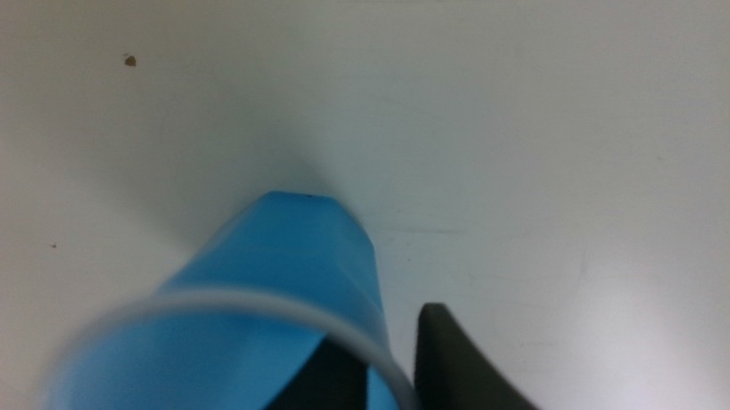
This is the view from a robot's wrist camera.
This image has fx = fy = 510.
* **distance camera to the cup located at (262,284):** 0.14 meters
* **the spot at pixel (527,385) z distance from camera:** 0.17 meters
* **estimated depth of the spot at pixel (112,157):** 0.15 meters
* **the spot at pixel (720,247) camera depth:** 0.16 meters
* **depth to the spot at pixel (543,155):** 0.15 meters
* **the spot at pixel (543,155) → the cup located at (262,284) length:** 0.09 meters
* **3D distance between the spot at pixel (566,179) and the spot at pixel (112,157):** 0.13 meters
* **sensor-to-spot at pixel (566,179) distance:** 0.15 meters
